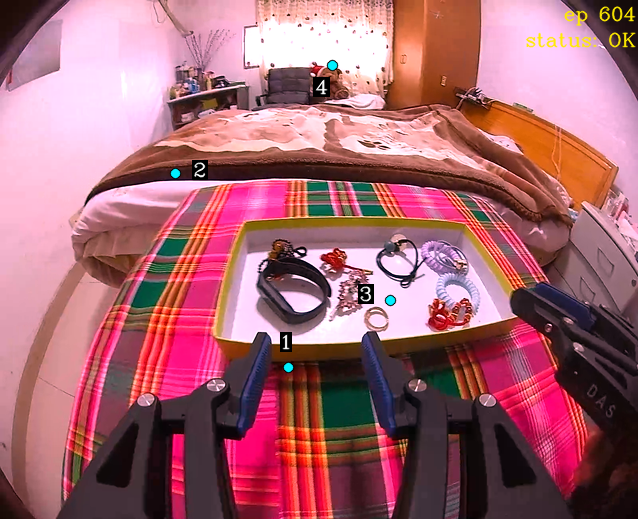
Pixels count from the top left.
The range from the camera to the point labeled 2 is 497 millimeters.
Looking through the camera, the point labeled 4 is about 1810 millimeters away.
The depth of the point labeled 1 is 178 millimeters.
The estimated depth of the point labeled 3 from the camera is 224 millimeters.
